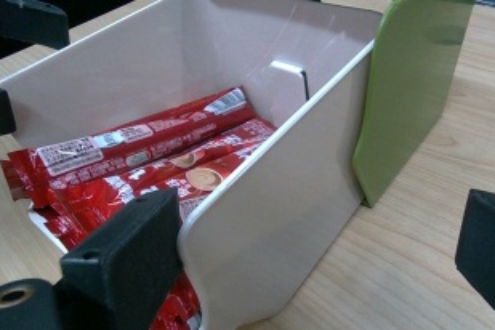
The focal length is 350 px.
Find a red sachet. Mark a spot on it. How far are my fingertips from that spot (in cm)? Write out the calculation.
Where the fingertips would meet: pixel (312, 212), depth: about 11.2 cm
Red sachet: pixel (56, 165), depth: about 16.9 cm
Forward = object depth - fingertip depth = 16.9 - 11.2 = 5.7 cm
Right of the fingertips: about -12.0 cm
Down from the fingertips: about -1.9 cm
Total distance = sqrt(forward^2 + right^2 + down^2) = sqrt(5.7^2 + (-12.0)^2 + (-1.9)^2) = 13.4 cm
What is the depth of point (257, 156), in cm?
9.3
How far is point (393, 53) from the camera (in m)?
0.146
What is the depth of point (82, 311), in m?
0.060
